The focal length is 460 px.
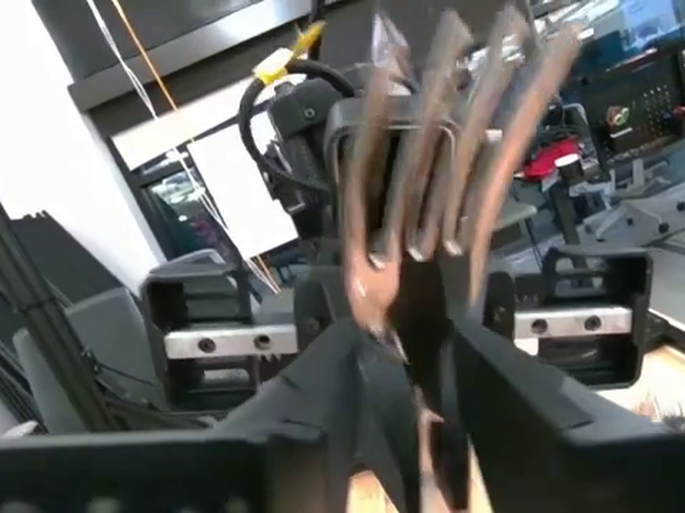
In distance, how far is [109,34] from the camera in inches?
122.63

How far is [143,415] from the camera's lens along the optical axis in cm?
61.0

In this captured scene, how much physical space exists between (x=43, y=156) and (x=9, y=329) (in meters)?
1.266

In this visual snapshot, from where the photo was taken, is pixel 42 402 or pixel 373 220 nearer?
pixel 373 220

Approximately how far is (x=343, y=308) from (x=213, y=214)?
3242mm

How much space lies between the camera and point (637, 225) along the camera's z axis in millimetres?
3135

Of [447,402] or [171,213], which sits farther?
[171,213]

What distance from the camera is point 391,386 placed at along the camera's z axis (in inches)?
4.33

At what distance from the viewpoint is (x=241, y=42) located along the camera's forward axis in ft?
10.153

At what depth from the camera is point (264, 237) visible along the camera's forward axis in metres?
3.264

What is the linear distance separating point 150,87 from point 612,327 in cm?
353.3

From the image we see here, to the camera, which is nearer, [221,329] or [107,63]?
[221,329]

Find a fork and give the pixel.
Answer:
[478, 117]

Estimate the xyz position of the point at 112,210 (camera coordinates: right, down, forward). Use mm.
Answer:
(-1614, -327, 3357)

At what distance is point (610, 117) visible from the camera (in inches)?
77.53

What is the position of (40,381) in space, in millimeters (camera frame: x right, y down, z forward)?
(-1149, 477, 1835)

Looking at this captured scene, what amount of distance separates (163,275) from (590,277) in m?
0.165

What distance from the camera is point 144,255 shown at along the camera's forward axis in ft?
11.208
